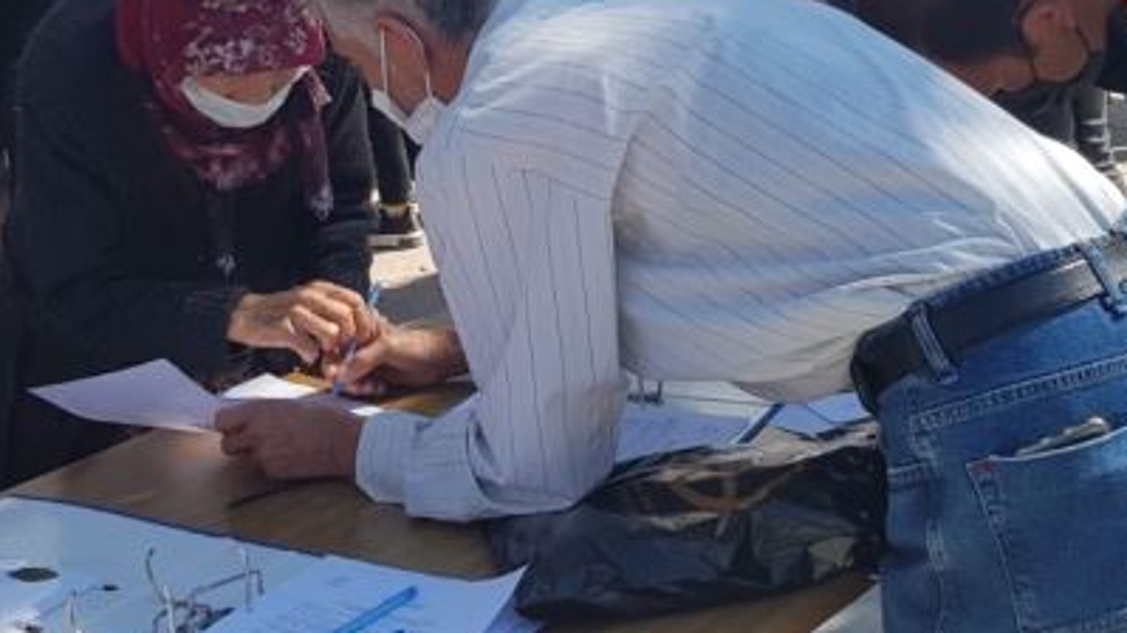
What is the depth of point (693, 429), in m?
2.166
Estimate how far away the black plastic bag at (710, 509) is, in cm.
184.6
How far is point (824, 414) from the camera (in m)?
2.273
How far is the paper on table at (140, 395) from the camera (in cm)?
234.6
